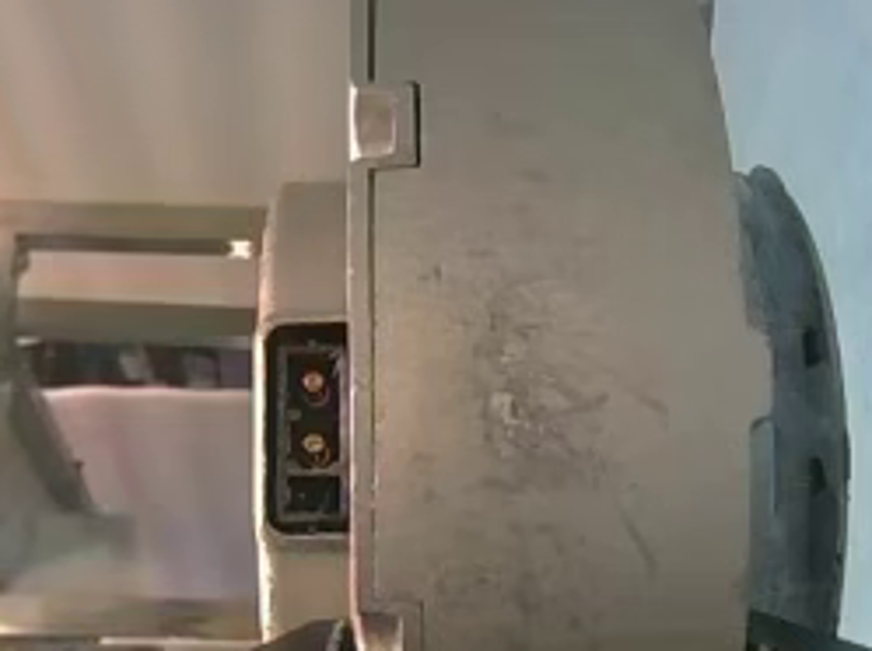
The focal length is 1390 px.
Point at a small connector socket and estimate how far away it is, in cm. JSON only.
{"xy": [309, 414], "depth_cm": 10.7}
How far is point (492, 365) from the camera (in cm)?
9.2
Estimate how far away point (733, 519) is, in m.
0.090
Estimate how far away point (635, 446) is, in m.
0.091
